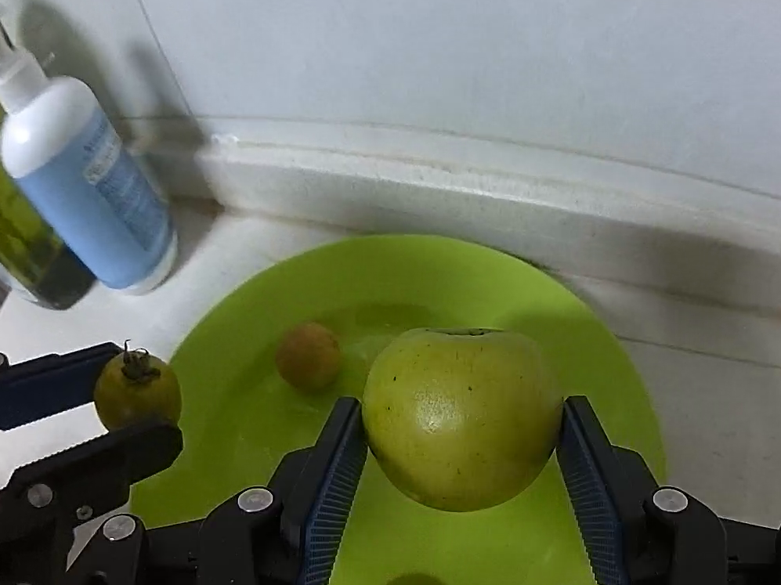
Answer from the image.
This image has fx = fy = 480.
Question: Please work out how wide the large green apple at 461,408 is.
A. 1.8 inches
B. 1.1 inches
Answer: A

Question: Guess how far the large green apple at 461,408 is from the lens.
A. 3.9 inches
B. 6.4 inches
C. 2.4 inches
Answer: A

